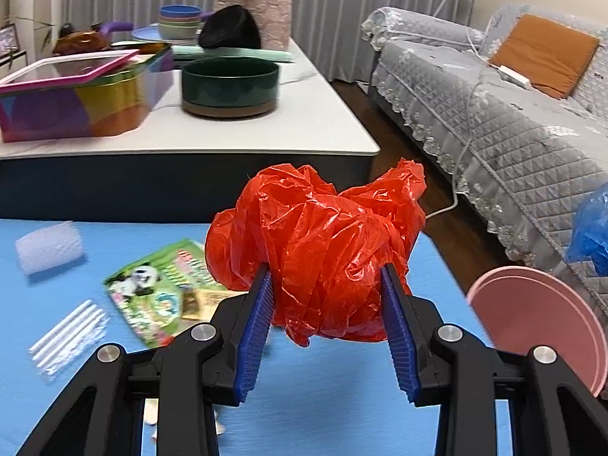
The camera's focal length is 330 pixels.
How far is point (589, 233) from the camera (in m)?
0.162
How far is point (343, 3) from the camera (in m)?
1.898
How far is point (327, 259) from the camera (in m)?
0.109
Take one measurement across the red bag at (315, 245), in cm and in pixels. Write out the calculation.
True size ≈ 6.6 cm
Endpoints: (313, 169), (319, 335)
Size in pixels = sqrt((319 - 313)^2 + (335 - 169)^2) = 166 px
